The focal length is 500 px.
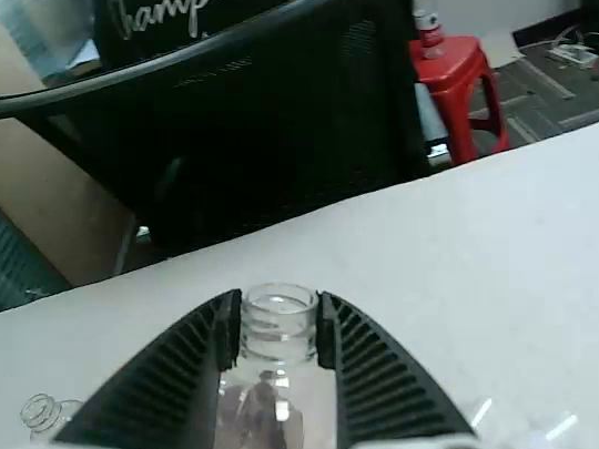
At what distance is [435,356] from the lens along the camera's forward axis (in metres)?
0.37

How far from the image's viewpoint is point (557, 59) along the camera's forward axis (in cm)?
197.1

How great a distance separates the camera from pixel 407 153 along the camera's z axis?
0.72m

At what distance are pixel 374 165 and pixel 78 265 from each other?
3.451 ft

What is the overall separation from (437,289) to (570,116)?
153.0 cm

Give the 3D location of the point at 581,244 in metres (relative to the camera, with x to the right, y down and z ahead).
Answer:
(0.225, 0.016, 0.406)

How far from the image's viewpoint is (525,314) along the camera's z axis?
1.216 feet

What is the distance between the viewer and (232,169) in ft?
2.31

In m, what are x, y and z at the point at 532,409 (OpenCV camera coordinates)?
(0.146, 0.116, 0.315)

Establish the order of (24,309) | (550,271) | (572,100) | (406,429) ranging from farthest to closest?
1. (572,100)
2. (24,309)
3. (550,271)
4. (406,429)

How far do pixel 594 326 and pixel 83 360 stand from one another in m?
0.43

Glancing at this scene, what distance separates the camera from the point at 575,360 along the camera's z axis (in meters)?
0.33

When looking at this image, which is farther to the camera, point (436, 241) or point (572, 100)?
point (572, 100)

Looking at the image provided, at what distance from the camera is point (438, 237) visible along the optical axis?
0.46 metres

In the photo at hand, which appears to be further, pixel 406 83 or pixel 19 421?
pixel 406 83

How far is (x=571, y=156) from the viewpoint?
48.9cm

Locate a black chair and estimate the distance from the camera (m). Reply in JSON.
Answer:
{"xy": [257, 102], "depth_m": 0.620}

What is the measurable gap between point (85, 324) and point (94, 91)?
258mm
